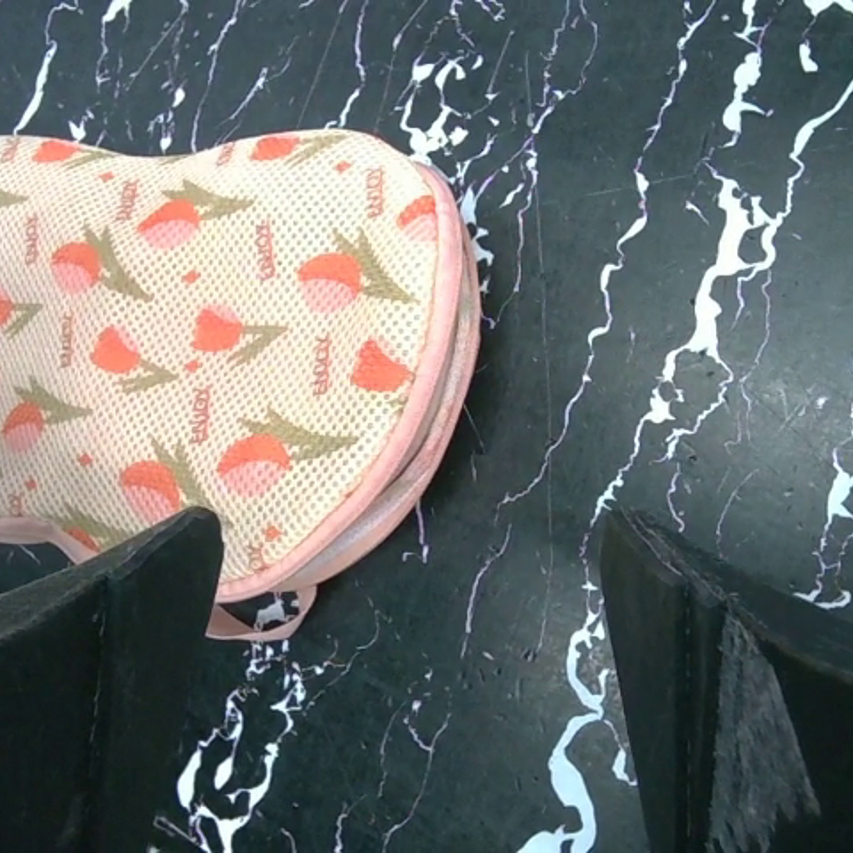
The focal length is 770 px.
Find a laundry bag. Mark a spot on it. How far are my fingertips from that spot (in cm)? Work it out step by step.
Where the fingertips would meet: pixel (407, 523), depth ≈ 14.9 cm
Laundry bag: pixel (196, 315), depth ≈ 29.2 cm
Ahead = object depth - fingertip depth = 29.2 - 14.9 = 14.3 cm
Right of the fingertips ≈ -8.8 cm
Down from the fingertips ≈ -6.2 cm
Distance = sqrt(ahead^2 + right^2 + down^2) = sqrt(14.3^2 + (-8.8)^2 + (-6.2)^2) = 17.9 cm
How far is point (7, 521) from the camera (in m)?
0.307
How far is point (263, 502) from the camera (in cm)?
25.5
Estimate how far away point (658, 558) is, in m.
0.113
